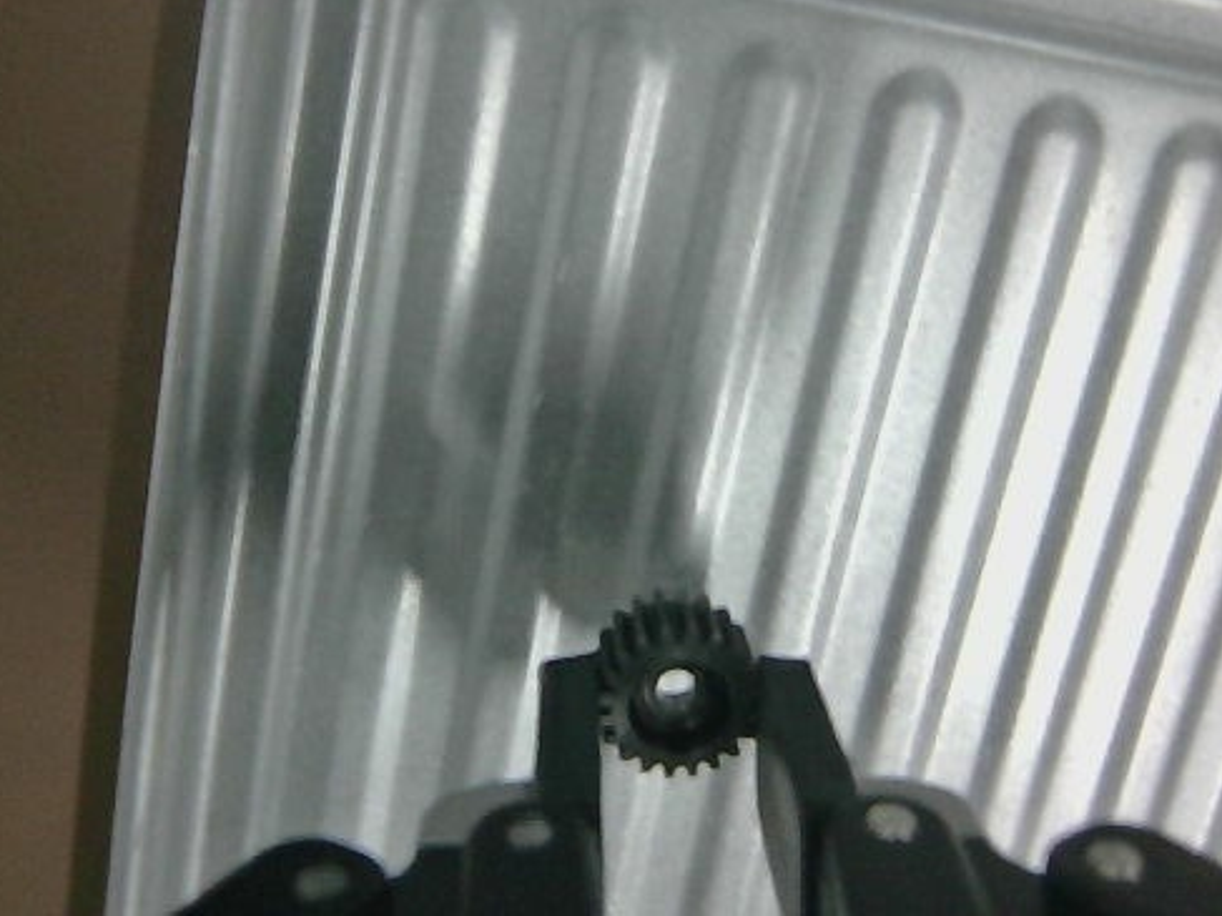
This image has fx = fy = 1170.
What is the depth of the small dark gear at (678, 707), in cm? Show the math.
Real size ≈ 2.1 cm
Edge pixels: (678, 601), (678, 766)
Size in the image = 766 − 601 = 165 px
Distance from the camera = focal length × real size / size in the image = 1170 × 2.1 / 165 = 14.9 cm
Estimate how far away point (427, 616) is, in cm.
17.0
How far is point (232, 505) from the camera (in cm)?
16.4
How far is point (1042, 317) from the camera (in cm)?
16.6
